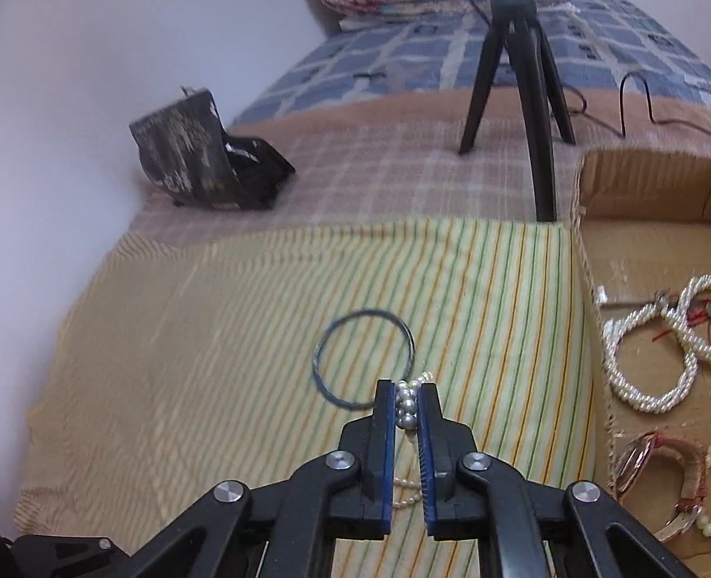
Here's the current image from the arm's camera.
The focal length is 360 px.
* **the spot at (466, 272) distance from viewpoint:** 238 millimeters.
* **the spot at (511, 386) or the spot at (161, 206) farther away:** The spot at (161, 206).
* **the spot at (441, 289) distance to camera:** 238 millimeters.
* **relative depth the spot at (262, 85) wrt the spot at (521, 251):** 517 millimeters.
